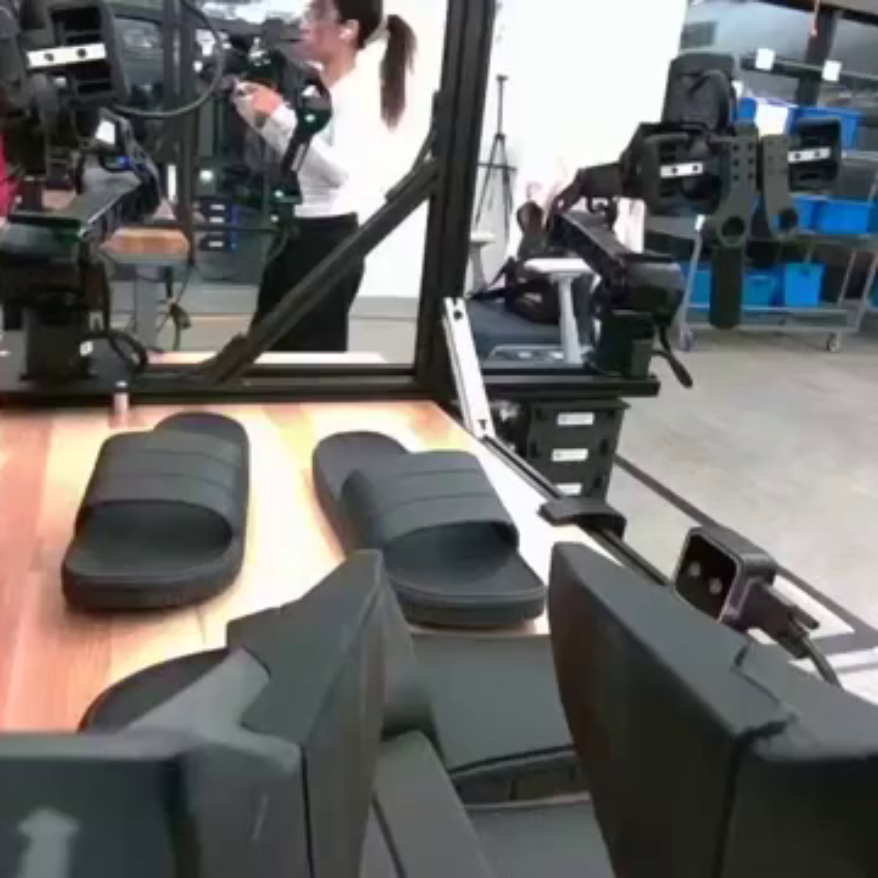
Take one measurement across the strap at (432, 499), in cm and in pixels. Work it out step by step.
True size ≈ 9.6 cm
Edge pixels: (342, 499), (496, 499)
Apparent size = 496 - 342 = 154 px
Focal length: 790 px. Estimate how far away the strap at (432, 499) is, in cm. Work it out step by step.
Depth = focal length · true size / apparent size = 790 · 9.6 / 154 = 49.2 cm
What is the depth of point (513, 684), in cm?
38.2
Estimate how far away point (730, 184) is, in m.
0.716
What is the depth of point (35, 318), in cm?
69.6
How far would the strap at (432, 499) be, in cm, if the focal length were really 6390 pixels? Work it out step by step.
Depth = focal length · true size / apparent size = 6390 · 9.6 / 154 = 398.3 cm
